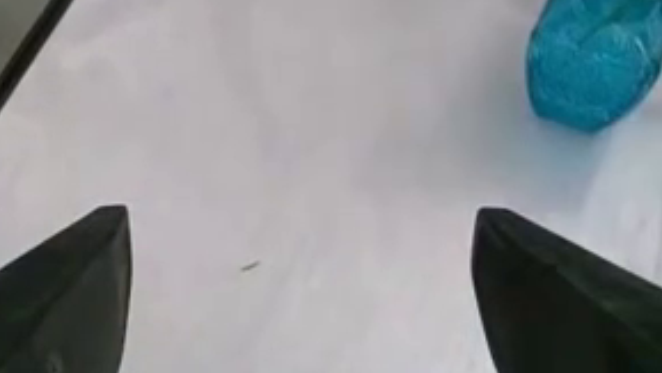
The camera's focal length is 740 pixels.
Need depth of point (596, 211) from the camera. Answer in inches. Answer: Approximately 18.4 inches.
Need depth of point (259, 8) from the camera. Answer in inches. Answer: Approximately 21.5 inches.
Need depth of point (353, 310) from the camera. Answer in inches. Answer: Approximately 17.5 inches.
